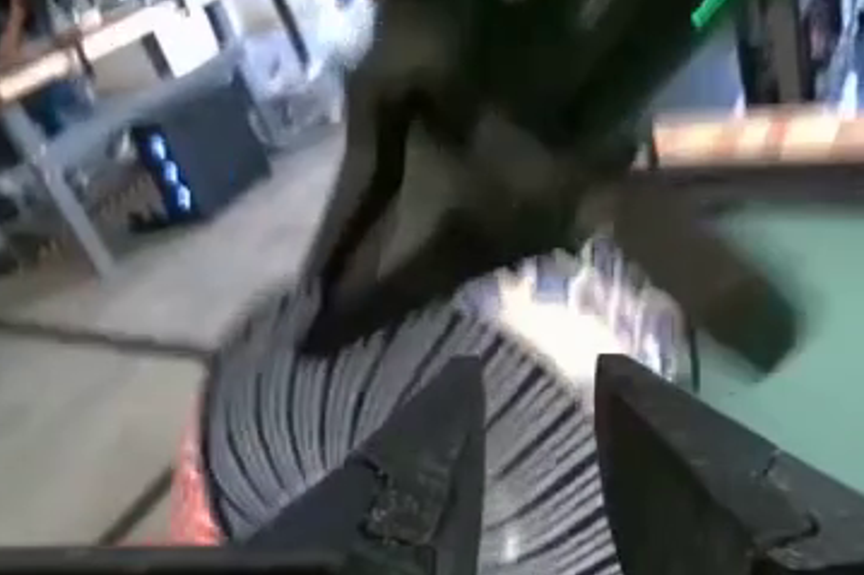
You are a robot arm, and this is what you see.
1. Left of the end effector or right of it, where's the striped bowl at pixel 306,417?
left
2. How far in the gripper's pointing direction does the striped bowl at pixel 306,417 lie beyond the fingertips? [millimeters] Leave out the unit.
99
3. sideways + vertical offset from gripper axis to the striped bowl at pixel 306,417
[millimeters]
left 57; down 66
